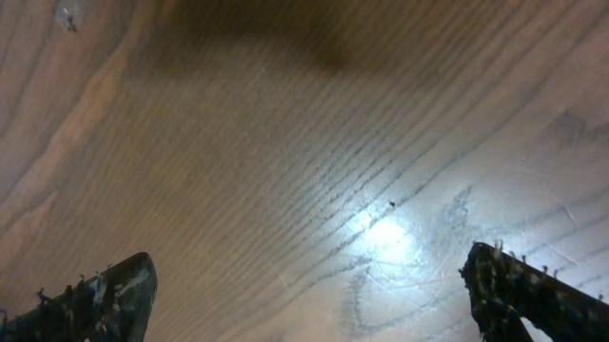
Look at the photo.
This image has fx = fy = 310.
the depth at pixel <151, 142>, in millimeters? 186 mm
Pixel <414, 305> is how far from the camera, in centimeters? 19.7 cm
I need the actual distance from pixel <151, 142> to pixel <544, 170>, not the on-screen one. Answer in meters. 0.220 m
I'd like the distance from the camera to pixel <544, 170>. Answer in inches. 6.3 in
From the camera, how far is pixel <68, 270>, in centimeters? 22.8 cm
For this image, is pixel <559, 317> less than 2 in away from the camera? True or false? false
